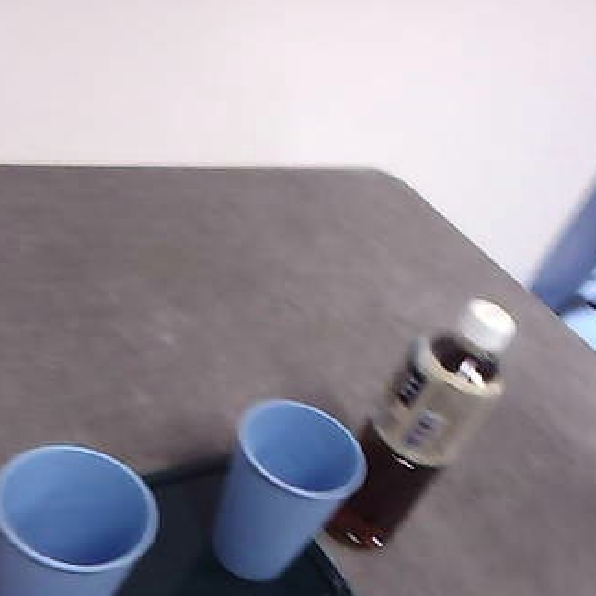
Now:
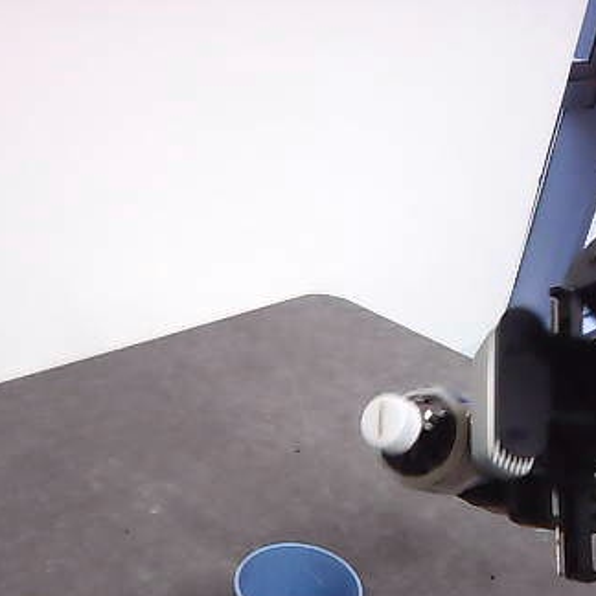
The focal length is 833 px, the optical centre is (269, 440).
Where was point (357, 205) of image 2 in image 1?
[448, 86]
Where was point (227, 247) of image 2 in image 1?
[304, 90]
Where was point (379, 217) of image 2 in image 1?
[465, 107]
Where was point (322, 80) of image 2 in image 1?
out of view
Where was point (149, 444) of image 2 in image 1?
[176, 271]
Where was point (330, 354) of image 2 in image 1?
[376, 234]
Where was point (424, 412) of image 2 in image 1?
moved
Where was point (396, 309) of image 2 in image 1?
[450, 211]
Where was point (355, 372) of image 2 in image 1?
[397, 260]
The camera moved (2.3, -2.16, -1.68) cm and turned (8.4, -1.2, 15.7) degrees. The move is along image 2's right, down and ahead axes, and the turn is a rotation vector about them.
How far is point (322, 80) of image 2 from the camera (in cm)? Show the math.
In image 1: out of view, so can't triangulate
Estimated depth ≈ 106.4 cm
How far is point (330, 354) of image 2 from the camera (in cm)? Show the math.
In image 1: (376, 234)
Lens distortion: small
Corrected for the turn = (376, 234) rotated by (-8.4, 1.2, -15.7) degrees = (349, 335)
Shift in x = 349 - 330 = 19 px
Pixels from centre = 349 - 269 = 80 px
Depth = (focal length · move right - pixels from centre · move ahead) / shift = (833 · 2.3 - 80 · (-1.68)) / 19 = (1915.9 - (-134.4)) / 19 = 2050.3 / 19 = 107.9 cm
